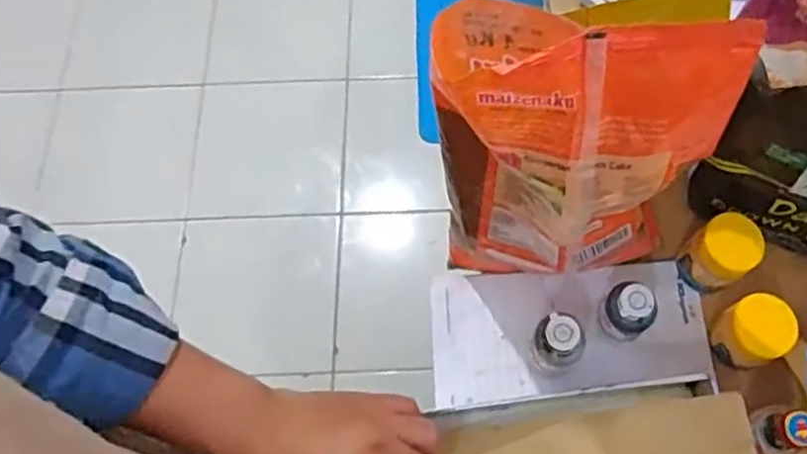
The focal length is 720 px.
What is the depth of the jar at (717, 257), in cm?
53.7
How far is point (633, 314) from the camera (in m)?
0.497
